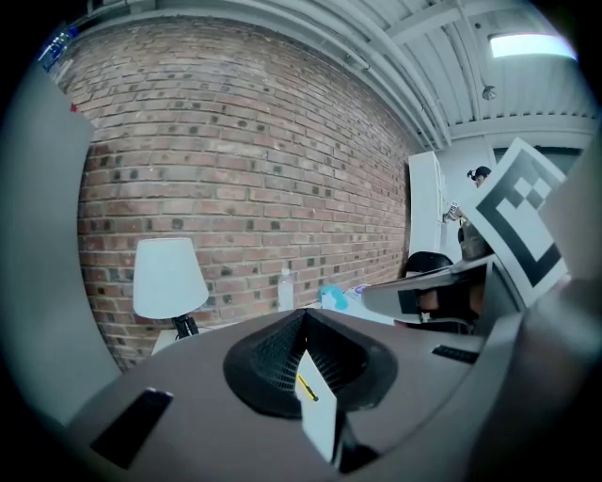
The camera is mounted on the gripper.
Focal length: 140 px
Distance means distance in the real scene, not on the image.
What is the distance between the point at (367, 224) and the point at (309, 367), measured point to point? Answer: Taking depth into account, the point at (367, 224) and the point at (309, 367) are 0.838 m apart.
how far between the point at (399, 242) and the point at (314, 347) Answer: The vector from the point at (399, 242) to the point at (314, 347) has a length of 1.416 m.
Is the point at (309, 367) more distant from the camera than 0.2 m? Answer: Yes.
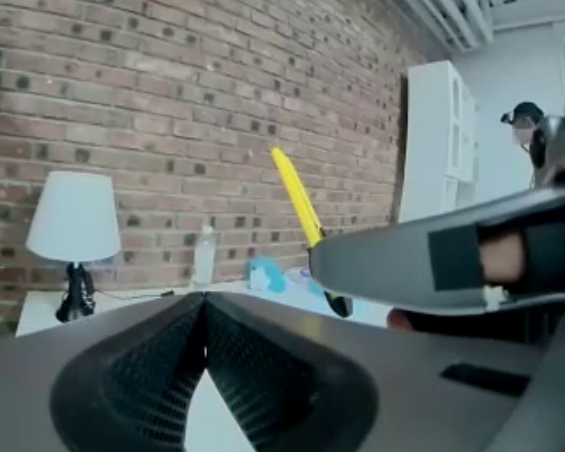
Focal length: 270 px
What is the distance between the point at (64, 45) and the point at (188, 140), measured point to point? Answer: Taking depth into account, the point at (64, 45) and the point at (188, 140) are 0.456 m apart.
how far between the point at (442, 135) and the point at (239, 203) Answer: The vector from the point at (442, 135) to the point at (239, 203) has a length of 1.247 m.
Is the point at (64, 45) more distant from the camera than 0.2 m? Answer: Yes.
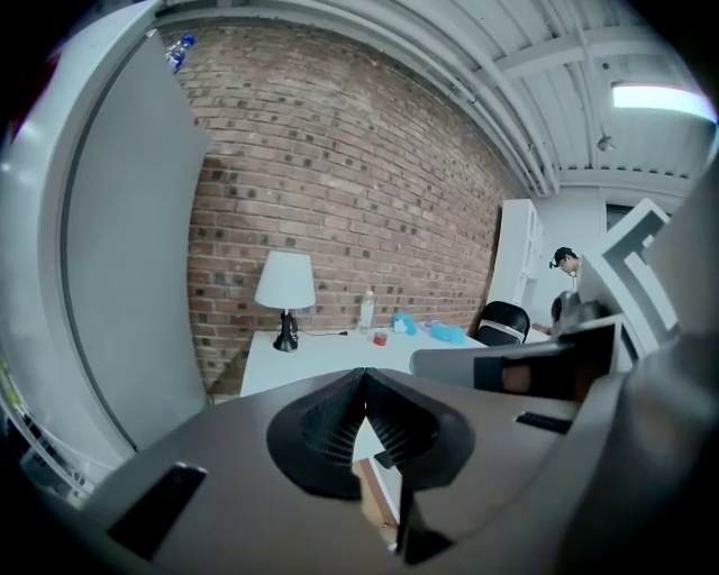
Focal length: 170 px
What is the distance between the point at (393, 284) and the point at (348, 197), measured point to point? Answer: Taking depth into account, the point at (393, 284) and the point at (348, 197) are 0.517 m apart.
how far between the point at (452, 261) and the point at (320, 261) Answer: The vector from the point at (452, 261) to the point at (320, 261) has a length of 0.919 m.
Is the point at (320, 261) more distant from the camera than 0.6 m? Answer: Yes.
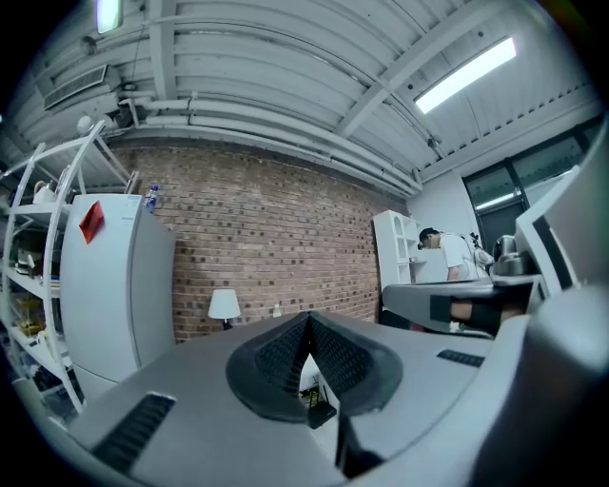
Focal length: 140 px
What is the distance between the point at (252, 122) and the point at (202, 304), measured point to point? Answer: Taking depth into account, the point at (252, 122) and the point at (202, 304) are 1.721 m apart.
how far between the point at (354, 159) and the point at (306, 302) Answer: The vector from the point at (354, 159) to the point at (306, 302) has a length of 1.666 m.
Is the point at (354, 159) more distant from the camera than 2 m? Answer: No.
